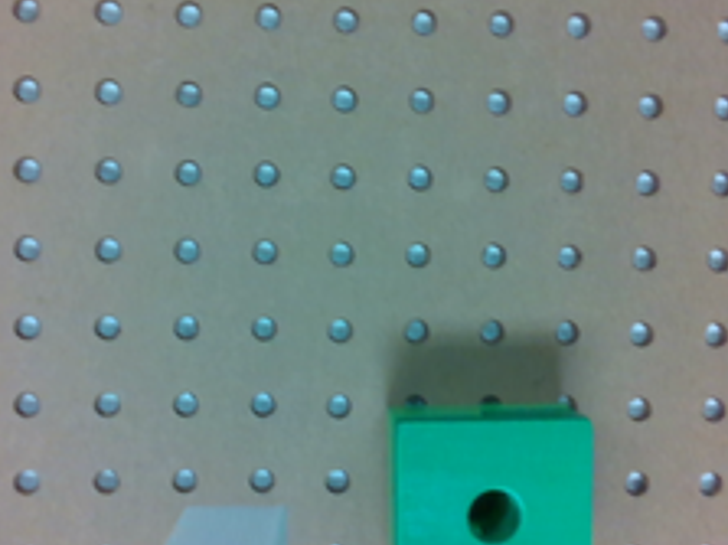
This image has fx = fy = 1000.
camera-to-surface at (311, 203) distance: 327 mm
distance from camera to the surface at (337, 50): 325 mm
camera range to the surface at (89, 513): 326 mm
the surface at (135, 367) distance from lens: 324 mm
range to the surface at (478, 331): 334 mm
